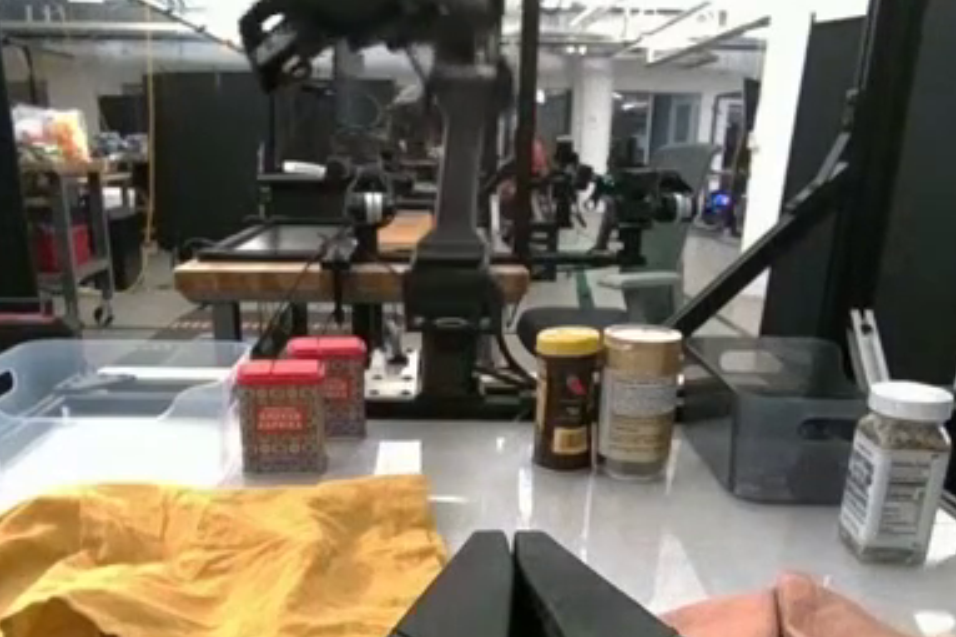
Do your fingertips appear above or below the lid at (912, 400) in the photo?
Below
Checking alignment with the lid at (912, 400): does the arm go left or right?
Right
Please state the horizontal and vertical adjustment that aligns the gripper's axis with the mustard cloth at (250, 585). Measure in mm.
Left 119 mm, down 181 mm
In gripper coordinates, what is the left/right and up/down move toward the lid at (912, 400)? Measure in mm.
Right 263 mm, down 88 mm
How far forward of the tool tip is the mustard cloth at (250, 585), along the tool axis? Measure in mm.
About 302 mm
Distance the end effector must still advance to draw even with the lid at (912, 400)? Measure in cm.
About 35.1 cm
